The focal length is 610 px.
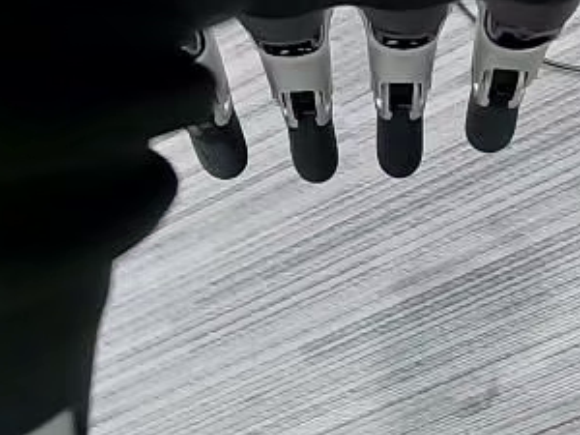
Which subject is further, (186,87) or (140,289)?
(140,289)

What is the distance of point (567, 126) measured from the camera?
0.625m

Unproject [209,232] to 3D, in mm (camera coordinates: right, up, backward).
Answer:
(-105, -20, -850)

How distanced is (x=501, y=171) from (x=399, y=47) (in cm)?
57.8

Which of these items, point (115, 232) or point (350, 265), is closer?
point (115, 232)

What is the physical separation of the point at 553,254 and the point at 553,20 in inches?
21.86

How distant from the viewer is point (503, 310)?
2.060 feet

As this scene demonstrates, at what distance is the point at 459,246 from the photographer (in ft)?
2.182

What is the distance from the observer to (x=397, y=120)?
0.552 feet

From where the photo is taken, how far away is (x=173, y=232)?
34.85 inches

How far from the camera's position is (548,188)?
2.050ft

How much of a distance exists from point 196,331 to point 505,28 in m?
0.760

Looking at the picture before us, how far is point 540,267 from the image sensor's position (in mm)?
616

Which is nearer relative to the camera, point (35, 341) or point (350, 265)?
point (35, 341)

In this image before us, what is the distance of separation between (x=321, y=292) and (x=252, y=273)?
4.13 inches

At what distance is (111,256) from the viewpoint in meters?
0.057

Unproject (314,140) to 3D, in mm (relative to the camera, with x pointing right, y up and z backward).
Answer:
(8, 25, -197)

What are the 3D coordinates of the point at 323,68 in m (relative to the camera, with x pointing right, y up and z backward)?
(0.009, 0.041, -0.167)

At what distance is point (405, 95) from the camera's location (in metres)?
0.156

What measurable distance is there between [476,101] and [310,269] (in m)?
0.604

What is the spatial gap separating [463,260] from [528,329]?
0.103 metres
